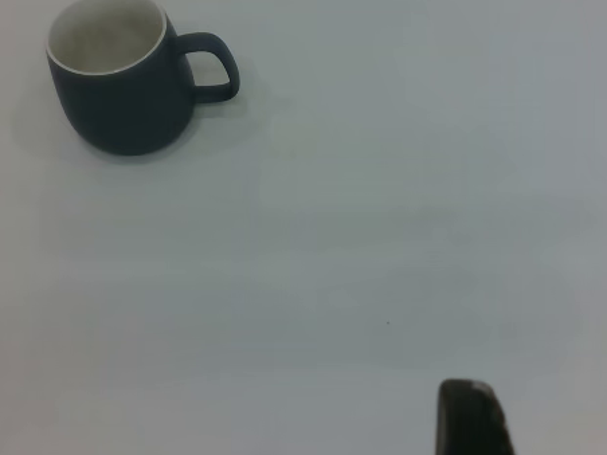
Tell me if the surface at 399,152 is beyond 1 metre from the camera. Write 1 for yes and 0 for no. 0
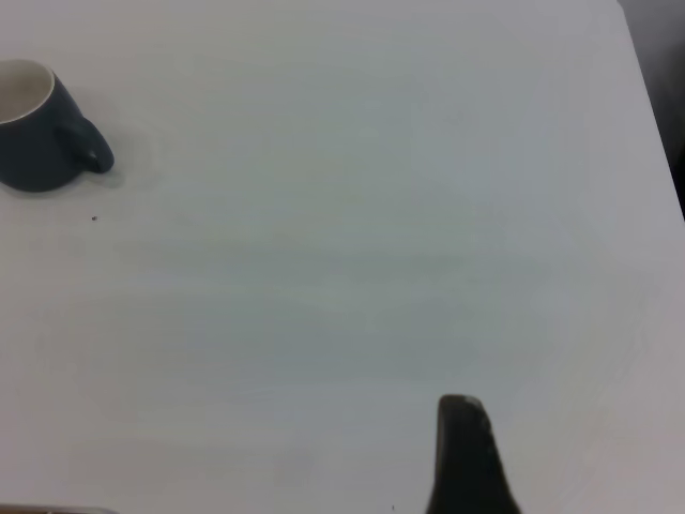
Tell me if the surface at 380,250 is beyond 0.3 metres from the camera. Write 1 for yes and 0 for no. 1
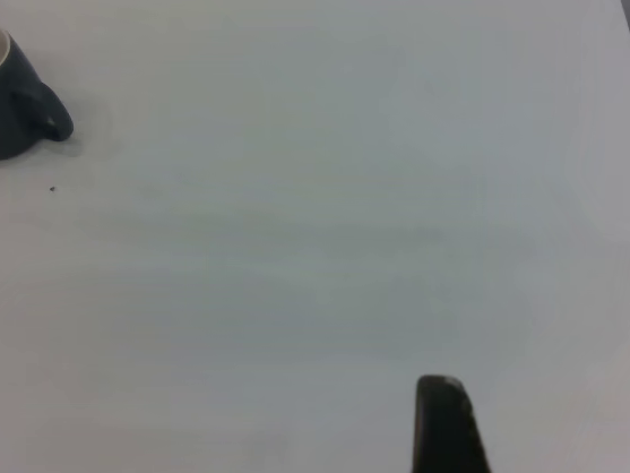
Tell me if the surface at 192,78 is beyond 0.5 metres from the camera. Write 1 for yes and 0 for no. 1
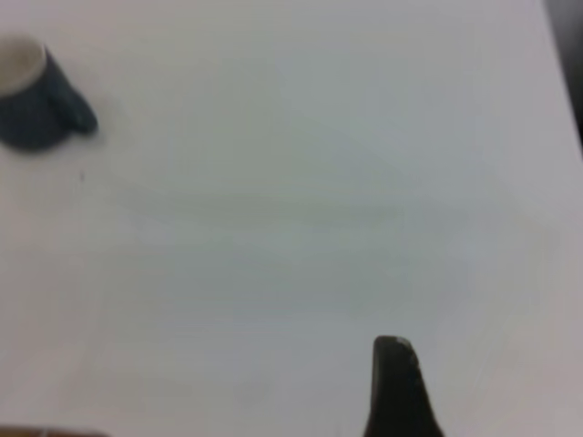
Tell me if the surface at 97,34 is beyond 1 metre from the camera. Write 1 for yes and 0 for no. 0
